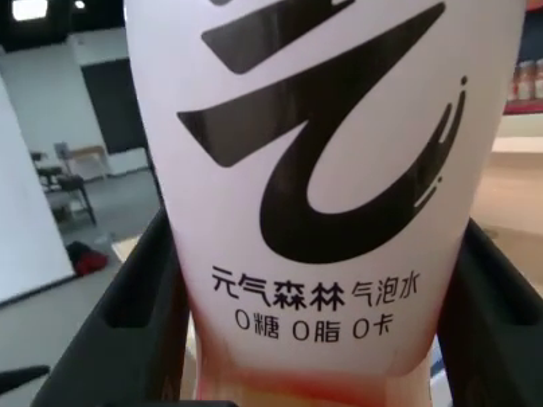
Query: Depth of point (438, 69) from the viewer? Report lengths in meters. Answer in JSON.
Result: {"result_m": 0.061}
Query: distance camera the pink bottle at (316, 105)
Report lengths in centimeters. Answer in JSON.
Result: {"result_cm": 6.1}
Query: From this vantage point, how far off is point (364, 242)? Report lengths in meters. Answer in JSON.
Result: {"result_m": 0.072}
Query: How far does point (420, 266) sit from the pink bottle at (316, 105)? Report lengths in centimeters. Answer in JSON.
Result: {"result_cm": 3.6}
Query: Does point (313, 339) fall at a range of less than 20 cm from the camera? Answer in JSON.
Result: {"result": true}
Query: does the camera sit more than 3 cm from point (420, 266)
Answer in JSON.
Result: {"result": true}
